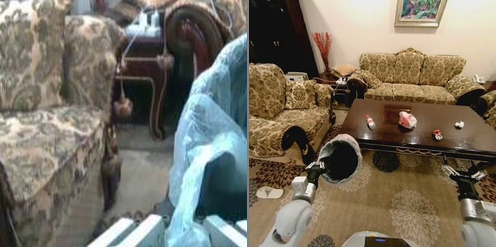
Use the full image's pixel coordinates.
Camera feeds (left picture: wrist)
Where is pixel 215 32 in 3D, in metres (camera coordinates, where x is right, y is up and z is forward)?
(0.499, 0.372, 1.761)

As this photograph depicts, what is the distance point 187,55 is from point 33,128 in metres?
0.97

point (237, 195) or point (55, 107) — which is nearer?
point (237, 195)

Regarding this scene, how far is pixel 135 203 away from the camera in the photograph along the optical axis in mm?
1652

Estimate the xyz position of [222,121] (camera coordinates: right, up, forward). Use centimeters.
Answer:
(5.9, 0.1, 19.3)

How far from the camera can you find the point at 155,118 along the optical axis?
2.10 meters

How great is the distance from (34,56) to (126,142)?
915mm

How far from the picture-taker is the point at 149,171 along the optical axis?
186.3 centimetres

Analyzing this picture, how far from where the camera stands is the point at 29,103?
135.3cm

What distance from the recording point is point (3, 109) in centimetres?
136.7

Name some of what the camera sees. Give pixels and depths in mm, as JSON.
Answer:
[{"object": "translucent liner", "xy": [211, 159], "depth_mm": 173}]

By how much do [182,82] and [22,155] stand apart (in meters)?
1.11

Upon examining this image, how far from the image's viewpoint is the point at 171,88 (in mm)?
2005

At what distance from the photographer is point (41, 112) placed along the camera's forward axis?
1327 millimetres

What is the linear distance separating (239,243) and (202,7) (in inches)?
68.84

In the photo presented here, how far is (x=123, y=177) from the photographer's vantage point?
185.0 centimetres

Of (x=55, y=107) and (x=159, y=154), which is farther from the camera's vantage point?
(x=159, y=154)

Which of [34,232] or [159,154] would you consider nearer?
[34,232]
